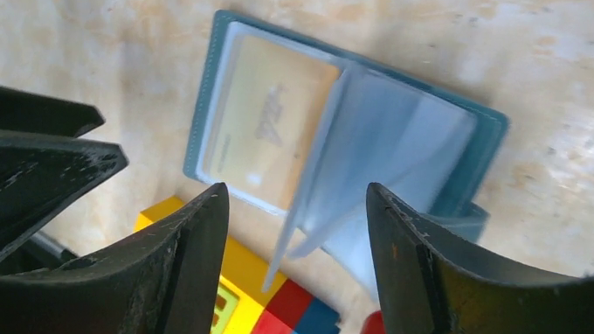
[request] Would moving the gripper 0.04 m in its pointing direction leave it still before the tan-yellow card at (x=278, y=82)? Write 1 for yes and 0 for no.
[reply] 1
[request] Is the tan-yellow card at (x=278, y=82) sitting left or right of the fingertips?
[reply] The answer is left.
